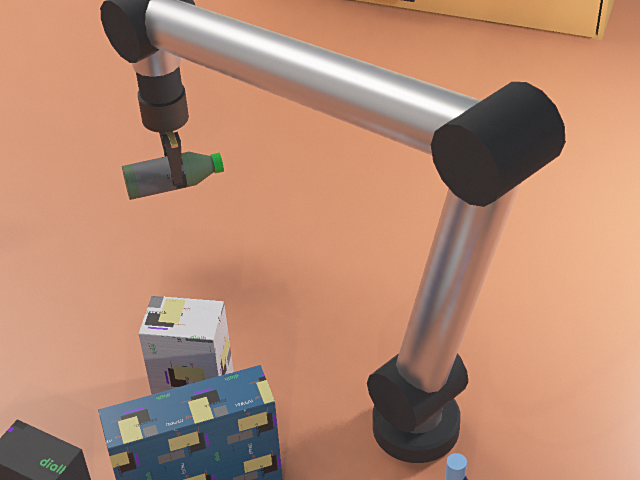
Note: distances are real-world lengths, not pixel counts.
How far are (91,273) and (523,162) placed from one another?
883mm

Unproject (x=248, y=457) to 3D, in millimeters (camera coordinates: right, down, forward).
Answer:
(-87, 264, 1378)

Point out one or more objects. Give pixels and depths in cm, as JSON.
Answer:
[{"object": "box", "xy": [184, 342], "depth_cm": 143.7}]

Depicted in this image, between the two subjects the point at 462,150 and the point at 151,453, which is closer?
the point at 462,150

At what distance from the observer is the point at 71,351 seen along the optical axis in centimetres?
162.8

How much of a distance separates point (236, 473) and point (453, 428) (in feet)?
0.939

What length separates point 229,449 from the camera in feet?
4.446

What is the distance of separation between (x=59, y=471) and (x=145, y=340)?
19.1 cm

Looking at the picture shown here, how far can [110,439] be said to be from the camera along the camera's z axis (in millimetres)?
1292

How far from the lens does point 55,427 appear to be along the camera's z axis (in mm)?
1529

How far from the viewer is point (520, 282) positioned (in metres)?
1.696

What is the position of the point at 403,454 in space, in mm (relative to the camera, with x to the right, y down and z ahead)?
(107, 275, 1455)

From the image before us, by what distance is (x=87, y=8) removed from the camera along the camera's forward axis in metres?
2.298

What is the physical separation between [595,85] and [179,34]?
935mm

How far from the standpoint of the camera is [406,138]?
3.745ft

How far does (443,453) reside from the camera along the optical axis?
4.804ft

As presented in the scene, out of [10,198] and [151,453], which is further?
[10,198]

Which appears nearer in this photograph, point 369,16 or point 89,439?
point 89,439
